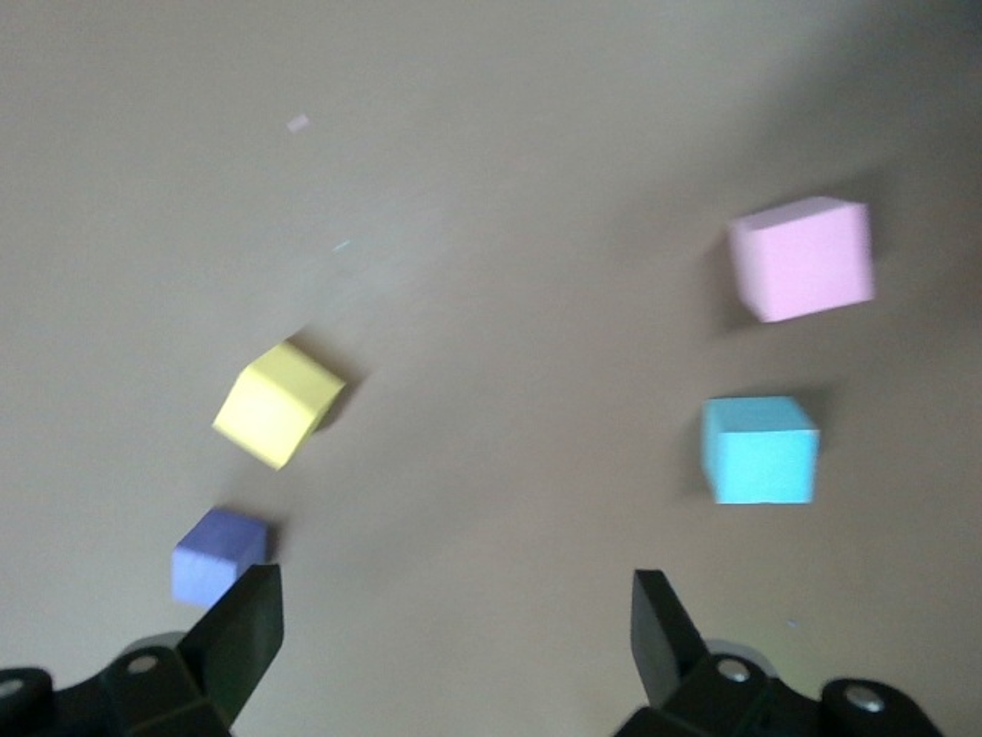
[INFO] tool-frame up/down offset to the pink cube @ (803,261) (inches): up by 4.5
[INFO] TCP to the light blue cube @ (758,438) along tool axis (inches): 9.8
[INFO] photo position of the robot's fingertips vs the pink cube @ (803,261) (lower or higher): lower
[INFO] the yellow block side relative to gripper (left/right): left
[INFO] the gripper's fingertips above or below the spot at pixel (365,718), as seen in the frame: above
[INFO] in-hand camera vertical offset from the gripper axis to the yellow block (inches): up by 1.0
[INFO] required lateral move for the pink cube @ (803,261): right
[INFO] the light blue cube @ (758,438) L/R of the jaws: right
